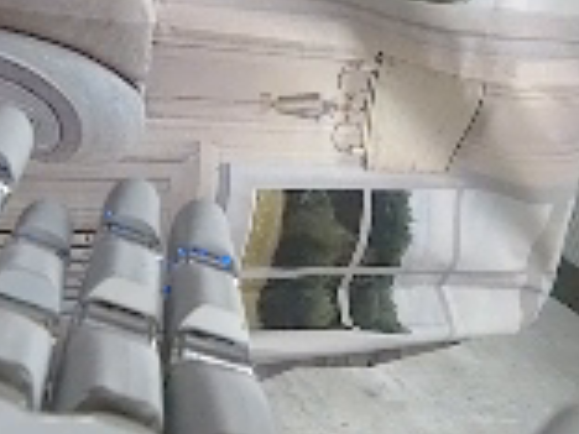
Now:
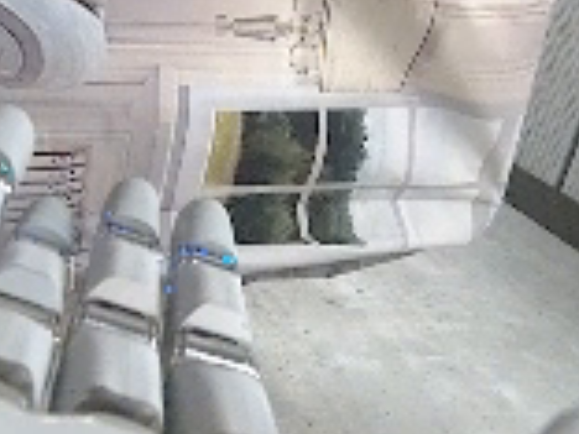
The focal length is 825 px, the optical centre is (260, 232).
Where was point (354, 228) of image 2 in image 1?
[397, 315]
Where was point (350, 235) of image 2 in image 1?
[393, 322]
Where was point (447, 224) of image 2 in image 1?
[493, 312]
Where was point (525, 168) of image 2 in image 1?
[571, 259]
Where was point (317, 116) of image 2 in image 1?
[361, 196]
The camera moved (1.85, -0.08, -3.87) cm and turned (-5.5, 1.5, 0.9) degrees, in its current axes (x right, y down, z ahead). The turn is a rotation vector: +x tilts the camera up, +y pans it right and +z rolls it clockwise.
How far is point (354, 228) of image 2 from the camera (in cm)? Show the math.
Same point in image 1: (397, 315)
Lens distortion: small
Corrected for the turn = (397, 315) rotated by (5.5, -1.5, -0.9) degrees = (375, 233)
Shift in x = 375 - 354 = 21 px
Pixels from centre = 375 - 260 = 115 px
Depth = (focal length * move right - pixels from centre * move ahead) / shift = (825 * 1.85 - 115 * (-3.87)) / 21 = (1526.25 - (-445.05)) / 21 = 1971.3 / 21 = 93.9 cm
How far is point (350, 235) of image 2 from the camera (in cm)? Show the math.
Same point in image 1: (393, 322)
Lens distortion: small, but non-square pixels can throw off triangulation
Depth: about 94.9 cm
